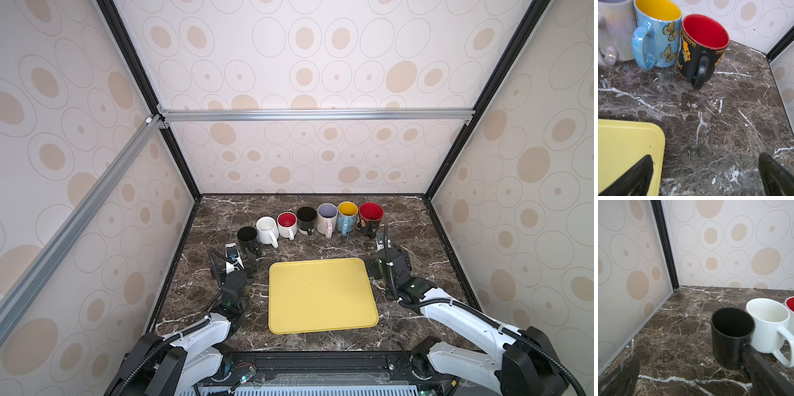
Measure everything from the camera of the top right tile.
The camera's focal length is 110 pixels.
**Question:** Tell me how far into the scene the red-lined mug near (702, 51) sits, measured from the camera. Answer in centimetres.
**Answer:** ~20.8 centimeters

**Question:** Planning a pinch grasp on the red-lined mug near (702, 51): how wide is it in centimetres?
**Answer:** ~8.9 centimeters

**Question:** Can you tell how far the blue mug near (658, 42) is from the camera in centimetres?
**Answer:** ~21.7 centimeters

**Question:** How far are the red-lined mug near (702, 51) and the blue mug near (658, 42) from each other in centimetres?
**Answer:** ~9.1 centimeters

